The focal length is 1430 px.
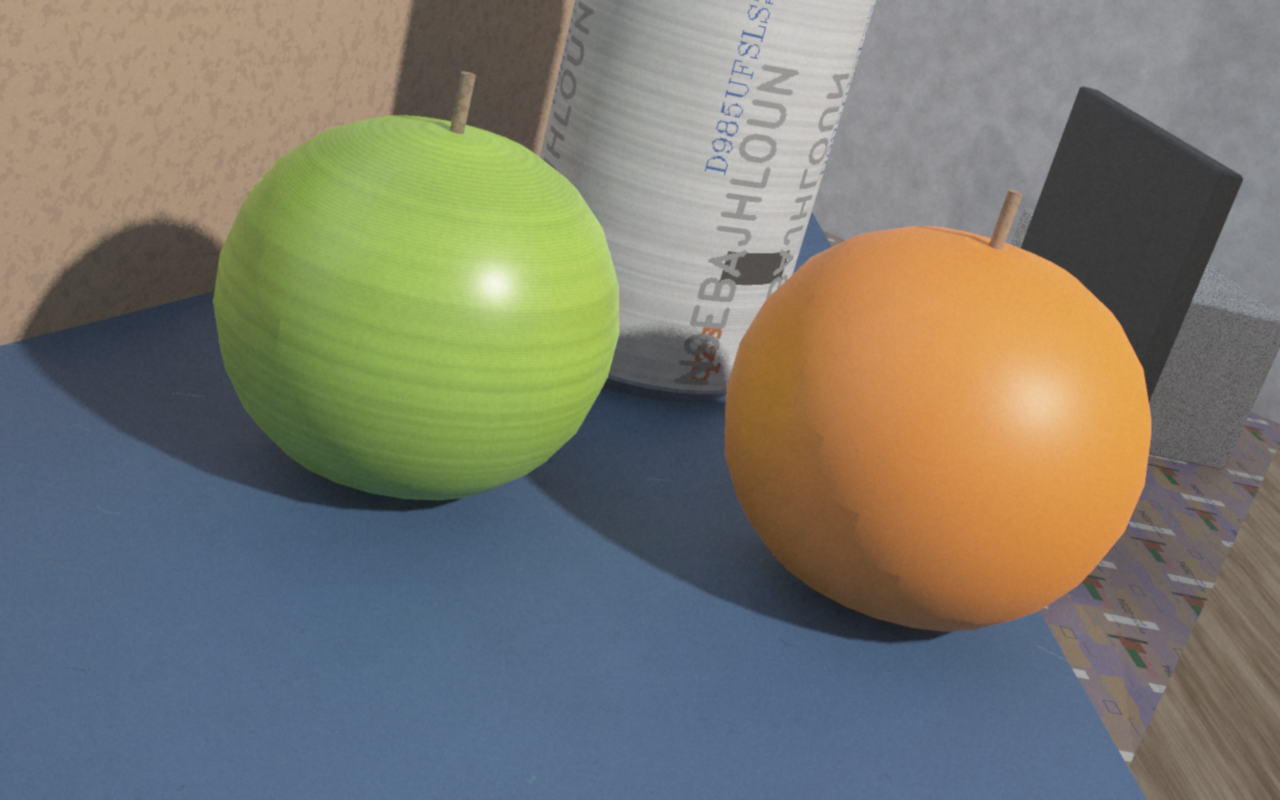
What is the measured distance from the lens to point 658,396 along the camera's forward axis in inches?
13.10

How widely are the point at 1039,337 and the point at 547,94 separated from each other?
0.235m

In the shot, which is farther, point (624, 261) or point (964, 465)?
point (624, 261)

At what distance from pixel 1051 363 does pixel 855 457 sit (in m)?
0.035

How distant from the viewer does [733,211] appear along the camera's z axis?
1.029ft

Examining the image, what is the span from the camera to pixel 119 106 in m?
0.280

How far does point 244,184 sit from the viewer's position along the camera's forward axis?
322 mm

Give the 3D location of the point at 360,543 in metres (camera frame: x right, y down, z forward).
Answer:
(-0.048, 0.024, 0.243)

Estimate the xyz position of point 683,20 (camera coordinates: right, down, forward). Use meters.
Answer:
(0.009, -0.079, 0.297)

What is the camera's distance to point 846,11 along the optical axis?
12.01 inches

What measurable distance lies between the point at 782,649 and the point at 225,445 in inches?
4.24

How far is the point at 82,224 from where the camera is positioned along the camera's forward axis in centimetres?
28.4

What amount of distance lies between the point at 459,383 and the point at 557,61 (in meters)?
0.223

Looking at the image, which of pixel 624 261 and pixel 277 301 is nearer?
pixel 277 301

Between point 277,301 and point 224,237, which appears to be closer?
point 277,301

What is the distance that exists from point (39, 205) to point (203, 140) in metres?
0.043

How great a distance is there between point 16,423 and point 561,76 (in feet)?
0.463

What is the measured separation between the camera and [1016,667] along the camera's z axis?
261 millimetres

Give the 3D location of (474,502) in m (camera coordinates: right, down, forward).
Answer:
(-0.031, 0.019, 0.267)

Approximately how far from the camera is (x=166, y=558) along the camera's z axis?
22.5 centimetres

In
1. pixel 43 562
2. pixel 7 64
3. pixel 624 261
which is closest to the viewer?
pixel 43 562

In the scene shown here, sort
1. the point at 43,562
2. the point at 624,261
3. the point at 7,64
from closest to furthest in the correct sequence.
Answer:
the point at 43,562
the point at 7,64
the point at 624,261

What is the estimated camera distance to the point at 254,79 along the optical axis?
31.2cm
